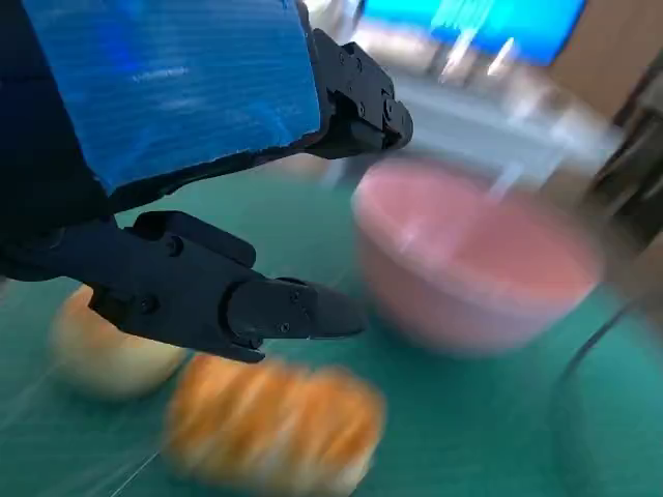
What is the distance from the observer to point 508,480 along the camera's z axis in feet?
0.85

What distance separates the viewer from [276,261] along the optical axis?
38.1 cm

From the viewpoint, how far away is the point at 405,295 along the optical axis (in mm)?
282

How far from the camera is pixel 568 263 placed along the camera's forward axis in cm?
33.2

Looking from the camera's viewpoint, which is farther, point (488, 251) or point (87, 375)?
point (488, 251)

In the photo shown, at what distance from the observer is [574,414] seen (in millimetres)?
325

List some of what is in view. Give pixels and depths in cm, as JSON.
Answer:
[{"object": "bun", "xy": [98, 347], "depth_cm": 21.2}, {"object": "bowl", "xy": [471, 264], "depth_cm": 40.2}, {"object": "bread", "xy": [275, 425], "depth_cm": 19.0}]

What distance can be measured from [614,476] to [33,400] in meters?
0.38

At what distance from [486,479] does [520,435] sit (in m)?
0.06

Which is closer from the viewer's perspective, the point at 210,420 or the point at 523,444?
the point at 210,420

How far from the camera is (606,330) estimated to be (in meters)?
0.44

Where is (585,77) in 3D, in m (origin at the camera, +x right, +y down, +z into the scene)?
(1.671, -1.139, 2.628)

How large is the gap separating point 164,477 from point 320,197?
36.8 centimetres

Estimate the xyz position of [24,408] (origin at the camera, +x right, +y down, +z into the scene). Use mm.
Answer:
(-162, 83, 213)

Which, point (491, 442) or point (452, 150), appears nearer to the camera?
point (491, 442)

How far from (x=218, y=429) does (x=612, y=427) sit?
31.8cm

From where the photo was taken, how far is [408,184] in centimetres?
40.1

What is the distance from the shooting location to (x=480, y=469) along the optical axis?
0.26 meters
